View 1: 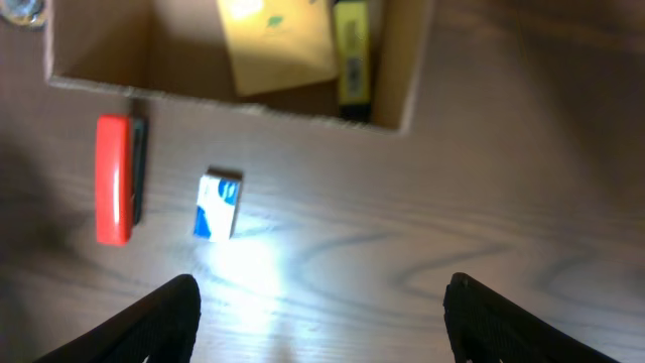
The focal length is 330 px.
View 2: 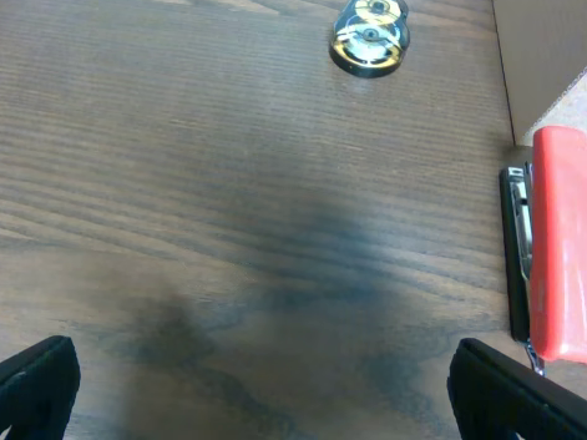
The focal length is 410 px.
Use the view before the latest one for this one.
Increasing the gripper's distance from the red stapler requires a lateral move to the right.
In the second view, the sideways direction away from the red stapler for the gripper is left.
